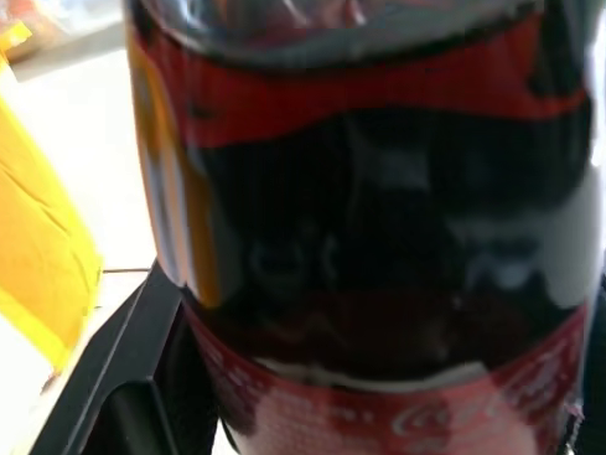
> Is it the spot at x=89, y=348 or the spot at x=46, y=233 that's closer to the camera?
The spot at x=89, y=348
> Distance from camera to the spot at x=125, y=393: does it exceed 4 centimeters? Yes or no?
Yes
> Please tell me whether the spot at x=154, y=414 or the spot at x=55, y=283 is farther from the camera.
The spot at x=55, y=283
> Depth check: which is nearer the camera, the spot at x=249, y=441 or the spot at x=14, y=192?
The spot at x=249, y=441
